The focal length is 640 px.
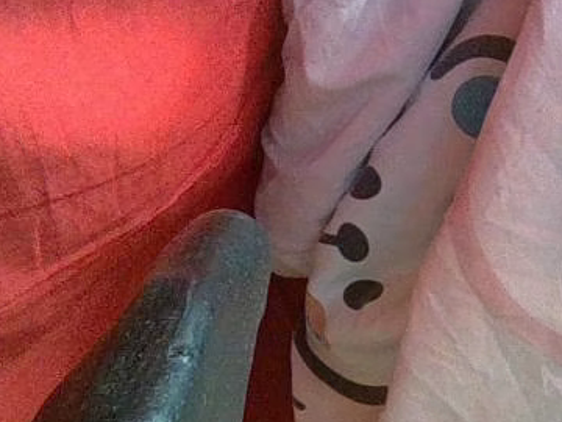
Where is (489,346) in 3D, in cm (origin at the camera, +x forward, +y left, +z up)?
(21.3, -7.3, -4.8)

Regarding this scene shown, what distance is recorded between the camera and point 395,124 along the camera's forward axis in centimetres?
26.2

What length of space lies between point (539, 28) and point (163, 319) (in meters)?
0.170

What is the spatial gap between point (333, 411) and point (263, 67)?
0.167 metres

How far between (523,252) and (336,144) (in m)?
0.105

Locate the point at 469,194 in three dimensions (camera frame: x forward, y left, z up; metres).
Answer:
(0.208, -0.064, 0.006)

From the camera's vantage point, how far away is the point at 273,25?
0.811 ft

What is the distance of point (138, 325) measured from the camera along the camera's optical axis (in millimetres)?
71

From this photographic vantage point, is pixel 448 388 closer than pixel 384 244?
Yes

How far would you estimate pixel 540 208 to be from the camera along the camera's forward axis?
193 millimetres

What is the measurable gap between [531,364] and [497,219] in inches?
2.18

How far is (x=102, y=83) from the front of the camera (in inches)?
6.30

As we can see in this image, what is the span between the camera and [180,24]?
177 millimetres

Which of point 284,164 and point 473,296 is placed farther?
point 284,164

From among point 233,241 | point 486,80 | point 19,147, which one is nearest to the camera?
point 233,241

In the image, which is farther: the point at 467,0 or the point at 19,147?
the point at 467,0

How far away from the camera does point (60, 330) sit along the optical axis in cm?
23.2

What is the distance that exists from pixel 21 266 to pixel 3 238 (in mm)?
18

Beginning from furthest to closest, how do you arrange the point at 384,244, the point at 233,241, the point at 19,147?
the point at 384,244 > the point at 19,147 > the point at 233,241

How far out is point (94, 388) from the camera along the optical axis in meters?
0.064

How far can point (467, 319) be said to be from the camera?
213 mm

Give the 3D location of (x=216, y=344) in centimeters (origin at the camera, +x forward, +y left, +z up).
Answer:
(7.3, 0.7, -1.5)
